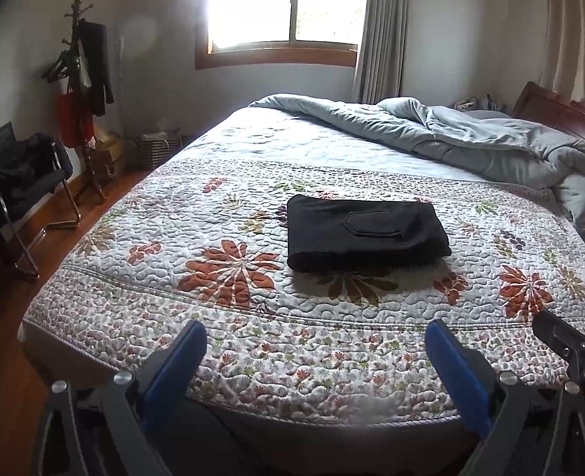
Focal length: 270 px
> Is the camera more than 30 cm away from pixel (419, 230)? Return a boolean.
true
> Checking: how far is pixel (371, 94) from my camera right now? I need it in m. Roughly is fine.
1.84 m
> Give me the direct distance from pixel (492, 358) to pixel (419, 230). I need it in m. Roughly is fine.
0.27 m
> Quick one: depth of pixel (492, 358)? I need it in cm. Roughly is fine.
30 cm
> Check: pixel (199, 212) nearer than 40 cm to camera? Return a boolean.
false
